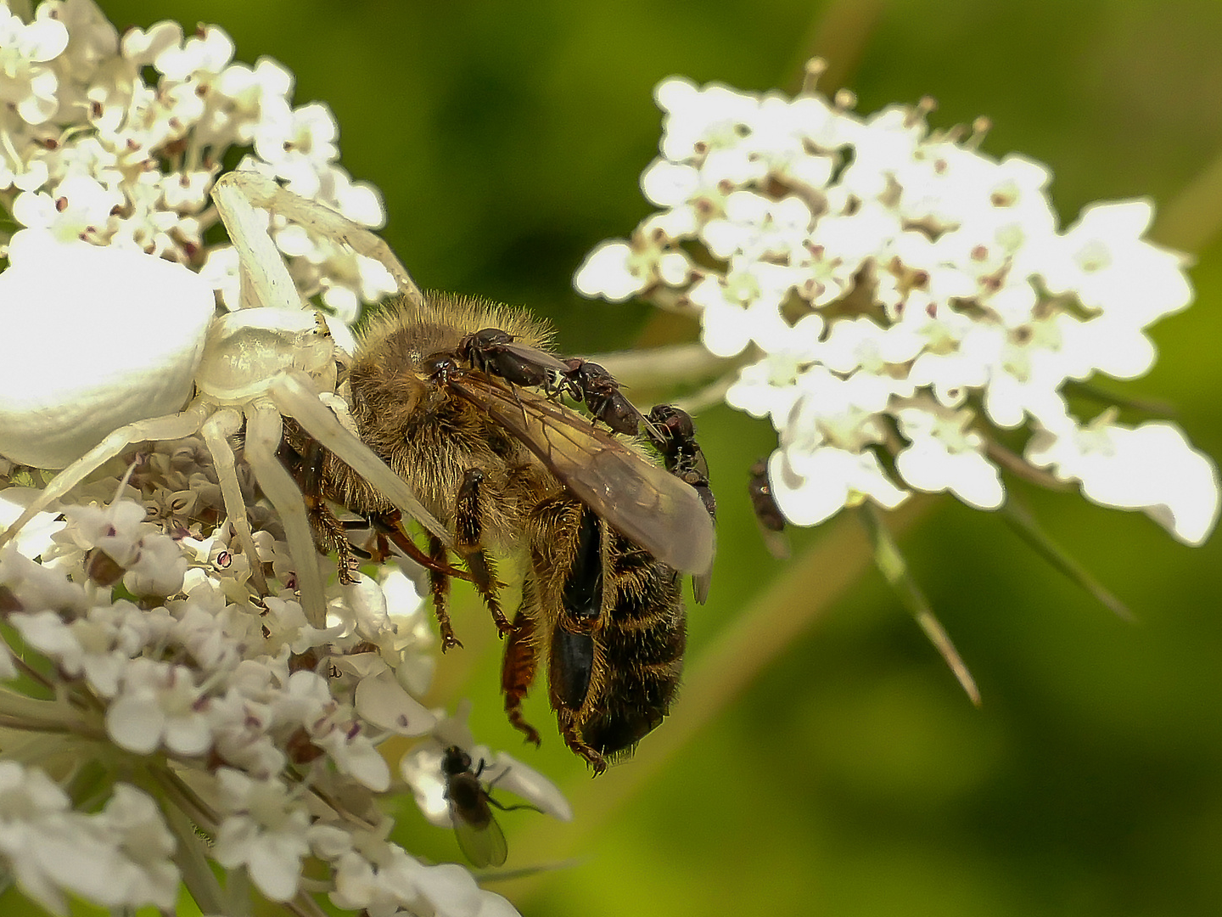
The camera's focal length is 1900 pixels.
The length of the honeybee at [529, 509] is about one centimetre.
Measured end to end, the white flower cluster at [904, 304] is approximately two centimetres.
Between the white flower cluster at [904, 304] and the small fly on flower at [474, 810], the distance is two centimetres.
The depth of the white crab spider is five centimetres.
